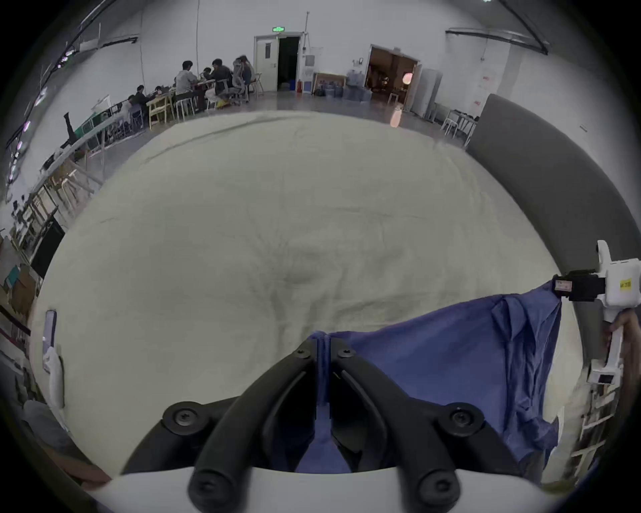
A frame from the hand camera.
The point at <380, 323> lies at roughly twenty-four centimetres from the camera.
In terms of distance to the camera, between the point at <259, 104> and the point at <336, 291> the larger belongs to the point at <259, 104>.
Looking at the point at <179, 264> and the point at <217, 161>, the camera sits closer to the point at <179, 264>.
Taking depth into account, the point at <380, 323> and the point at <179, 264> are thirty-two centimetres apart.
